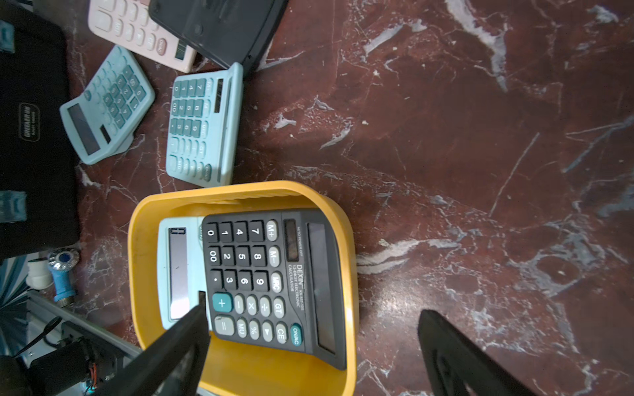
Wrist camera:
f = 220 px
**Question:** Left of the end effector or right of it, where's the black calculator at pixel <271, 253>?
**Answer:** Left

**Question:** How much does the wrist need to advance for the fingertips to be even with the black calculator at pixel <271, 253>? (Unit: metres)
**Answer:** About 0.092m

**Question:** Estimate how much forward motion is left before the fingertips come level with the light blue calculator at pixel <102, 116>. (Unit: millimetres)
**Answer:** About 286mm

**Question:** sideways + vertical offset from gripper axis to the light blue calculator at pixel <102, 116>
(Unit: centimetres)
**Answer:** Left 32.1cm / up 3.7cm

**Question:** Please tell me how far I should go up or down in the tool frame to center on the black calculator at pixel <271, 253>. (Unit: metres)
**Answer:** Down 0.044m

